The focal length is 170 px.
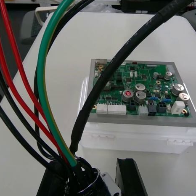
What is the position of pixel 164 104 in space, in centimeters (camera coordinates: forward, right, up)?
(29.0, 11.6, -1.1)

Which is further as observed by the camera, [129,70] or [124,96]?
[129,70]

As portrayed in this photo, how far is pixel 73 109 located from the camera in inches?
18.31

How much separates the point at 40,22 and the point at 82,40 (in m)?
0.532

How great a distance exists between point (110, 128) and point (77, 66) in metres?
0.334

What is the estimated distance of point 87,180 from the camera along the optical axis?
3.45 inches

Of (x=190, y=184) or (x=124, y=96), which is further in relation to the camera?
(x=190, y=184)

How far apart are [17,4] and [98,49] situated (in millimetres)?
2741

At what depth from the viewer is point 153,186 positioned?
34.3cm

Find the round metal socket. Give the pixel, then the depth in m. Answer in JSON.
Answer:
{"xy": [89, 178], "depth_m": 0.089}

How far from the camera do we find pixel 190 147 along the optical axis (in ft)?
1.306

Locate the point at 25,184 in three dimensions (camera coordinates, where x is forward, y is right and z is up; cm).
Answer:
(34.5, -15.1, -17.9)

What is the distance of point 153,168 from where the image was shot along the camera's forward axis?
14.36 inches

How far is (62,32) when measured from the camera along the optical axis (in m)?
0.730

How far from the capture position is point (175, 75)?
1.132 ft

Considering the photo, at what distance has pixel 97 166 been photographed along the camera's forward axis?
36.5 centimetres

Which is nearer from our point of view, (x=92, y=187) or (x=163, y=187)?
(x=92, y=187)

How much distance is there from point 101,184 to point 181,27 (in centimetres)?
88.7
